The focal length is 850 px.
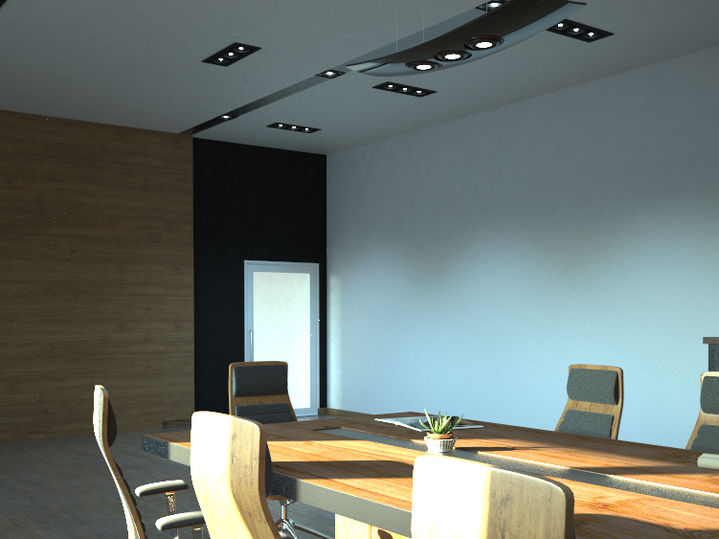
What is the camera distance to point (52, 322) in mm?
9719

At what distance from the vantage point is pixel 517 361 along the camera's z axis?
9194 mm

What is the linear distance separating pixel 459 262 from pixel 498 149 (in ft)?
4.48

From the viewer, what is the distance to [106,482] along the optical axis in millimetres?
7019

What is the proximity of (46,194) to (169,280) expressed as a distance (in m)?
1.79

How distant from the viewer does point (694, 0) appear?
6.48 metres

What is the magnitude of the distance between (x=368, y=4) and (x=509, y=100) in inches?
126

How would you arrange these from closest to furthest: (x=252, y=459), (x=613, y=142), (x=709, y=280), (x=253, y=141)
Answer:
(x=252, y=459) < (x=709, y=280) < (x=613, y=142) < (x=253, y=141)

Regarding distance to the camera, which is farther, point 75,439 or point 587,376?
point 75,439

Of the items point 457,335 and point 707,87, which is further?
point 457,335

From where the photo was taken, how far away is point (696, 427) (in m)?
4.18

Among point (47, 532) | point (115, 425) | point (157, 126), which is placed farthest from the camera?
point (157, 126)

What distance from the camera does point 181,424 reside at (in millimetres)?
10683

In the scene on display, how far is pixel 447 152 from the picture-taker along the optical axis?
10.2 metres

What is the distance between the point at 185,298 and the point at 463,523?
9.52 m

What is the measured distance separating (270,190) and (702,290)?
6.07 metres

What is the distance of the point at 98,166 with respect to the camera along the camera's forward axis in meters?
10.2

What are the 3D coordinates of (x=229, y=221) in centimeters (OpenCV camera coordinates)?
(-173, -63, 1128)

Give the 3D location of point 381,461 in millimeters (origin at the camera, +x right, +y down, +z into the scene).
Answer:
(90, 786, 3420)

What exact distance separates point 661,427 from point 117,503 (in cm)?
485

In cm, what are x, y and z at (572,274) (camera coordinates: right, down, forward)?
(216, 5, 865)

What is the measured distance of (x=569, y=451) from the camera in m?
3.70

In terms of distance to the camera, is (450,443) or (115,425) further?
(450,443)
